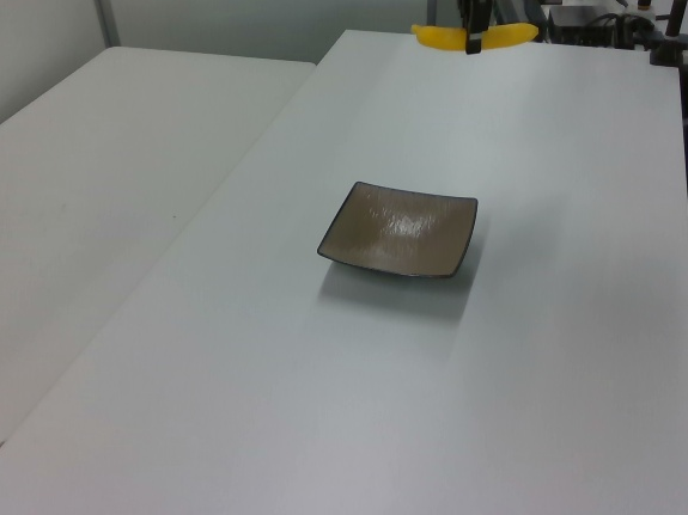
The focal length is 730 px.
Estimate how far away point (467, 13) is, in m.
1.060
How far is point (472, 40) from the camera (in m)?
1.082
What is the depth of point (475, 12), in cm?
102.4
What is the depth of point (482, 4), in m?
1.012
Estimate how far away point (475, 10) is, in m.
1.020
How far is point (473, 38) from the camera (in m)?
1.081
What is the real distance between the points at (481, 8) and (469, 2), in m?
0.041
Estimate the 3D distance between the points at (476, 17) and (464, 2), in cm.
3.7
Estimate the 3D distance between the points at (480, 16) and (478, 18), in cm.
0.5
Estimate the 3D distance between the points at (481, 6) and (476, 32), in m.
0.064
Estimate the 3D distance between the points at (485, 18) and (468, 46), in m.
0.066
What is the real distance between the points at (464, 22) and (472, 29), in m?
0.070
